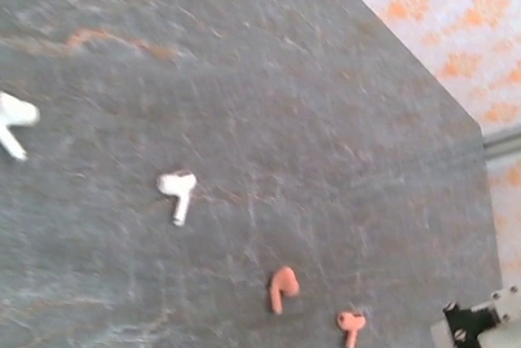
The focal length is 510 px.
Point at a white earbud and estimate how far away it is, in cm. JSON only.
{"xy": [9, 110], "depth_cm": 24.1}
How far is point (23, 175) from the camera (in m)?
0.252
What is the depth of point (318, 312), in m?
0.391
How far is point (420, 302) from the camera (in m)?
0.513
